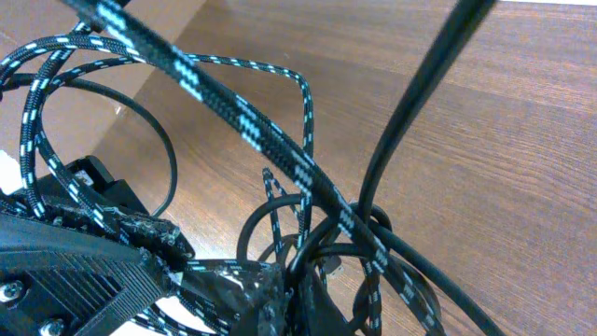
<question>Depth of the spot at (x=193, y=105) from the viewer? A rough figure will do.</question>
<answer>About 63 centimeters</answer>
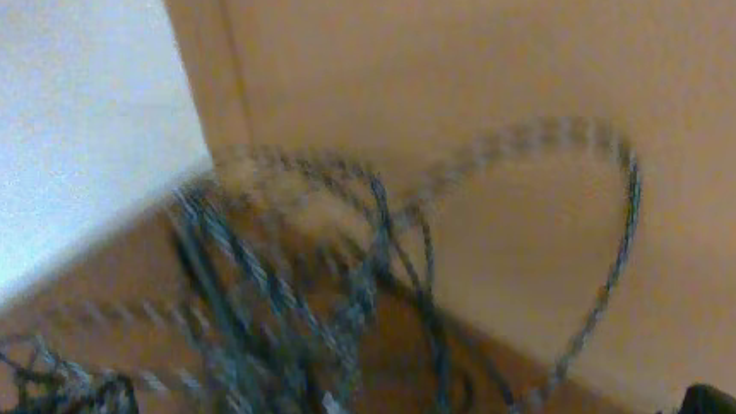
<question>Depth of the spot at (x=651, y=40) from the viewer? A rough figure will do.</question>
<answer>About 17 centimeters</answer>
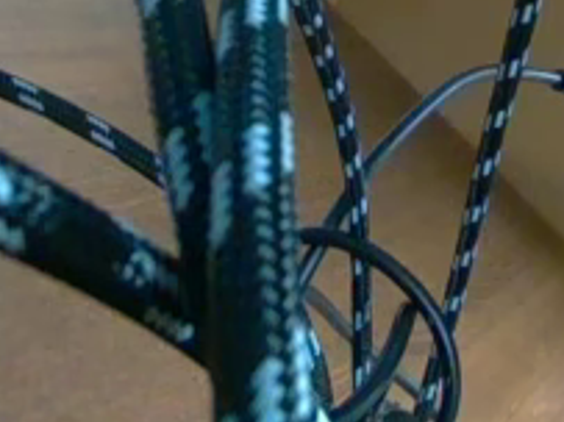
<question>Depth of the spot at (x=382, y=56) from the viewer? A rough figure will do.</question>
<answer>About 106 centimeters</answer>
